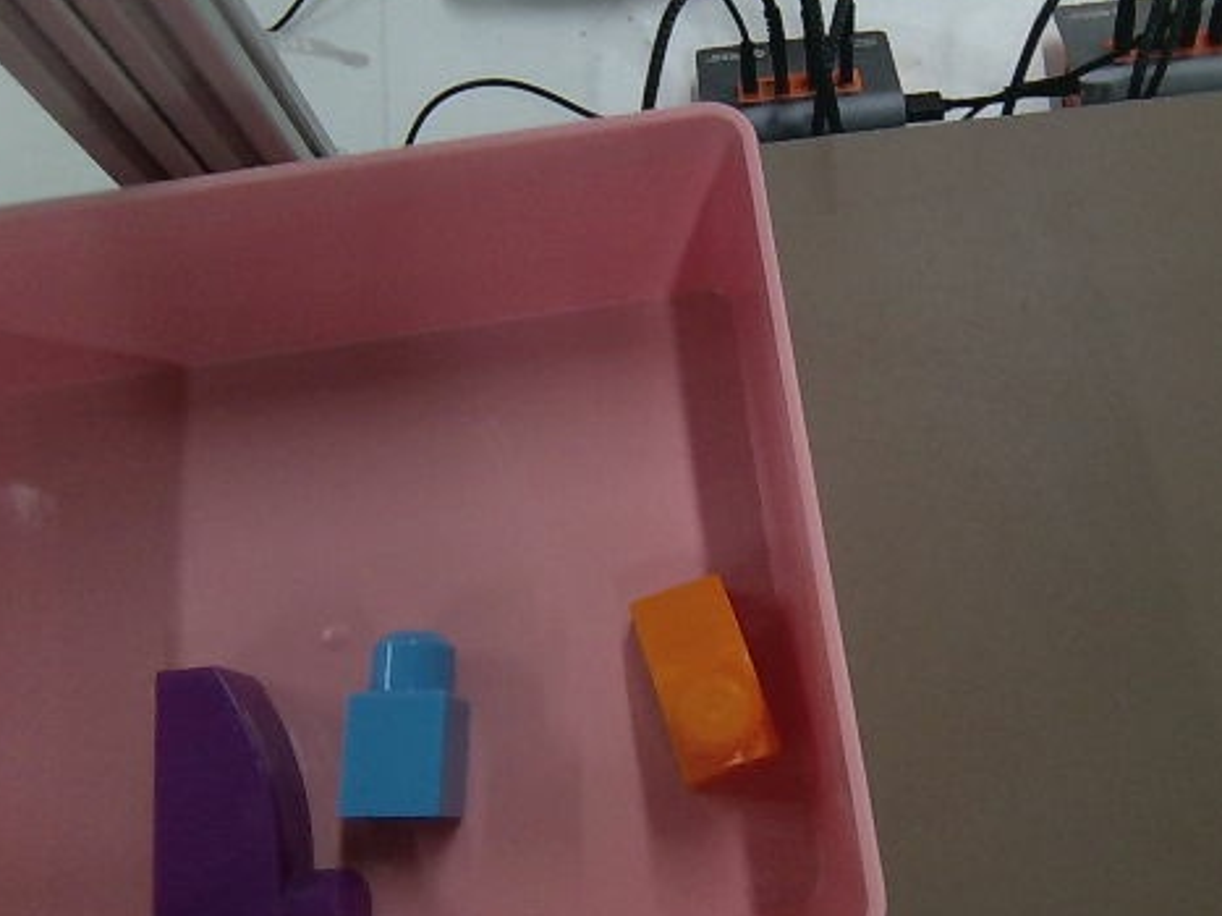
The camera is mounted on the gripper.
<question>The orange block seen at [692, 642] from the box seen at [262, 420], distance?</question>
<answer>about 0.184 m</answer>
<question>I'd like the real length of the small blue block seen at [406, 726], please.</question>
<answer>about 0.056 m</answer>
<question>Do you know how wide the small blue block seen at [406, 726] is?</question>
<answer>about 0.037 m</answer>
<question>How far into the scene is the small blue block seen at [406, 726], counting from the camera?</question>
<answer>about 0.372 m</answer>
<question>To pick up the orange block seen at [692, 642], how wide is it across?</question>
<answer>about 0.030 m</answer>
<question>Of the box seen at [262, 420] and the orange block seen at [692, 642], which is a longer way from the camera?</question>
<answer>the box</answer>
